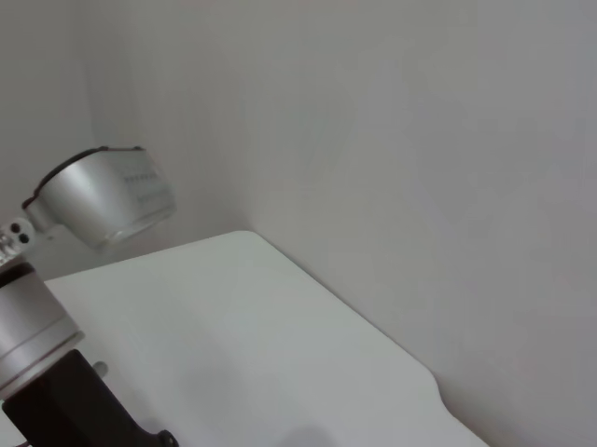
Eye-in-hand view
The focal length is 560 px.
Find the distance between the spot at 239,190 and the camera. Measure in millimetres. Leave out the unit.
763

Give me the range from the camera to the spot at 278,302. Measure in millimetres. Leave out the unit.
635

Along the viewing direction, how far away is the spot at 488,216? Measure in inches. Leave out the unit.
16.8

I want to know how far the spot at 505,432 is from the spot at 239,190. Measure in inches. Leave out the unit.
17.5

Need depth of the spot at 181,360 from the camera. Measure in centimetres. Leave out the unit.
54.5

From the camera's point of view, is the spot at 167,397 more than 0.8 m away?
No

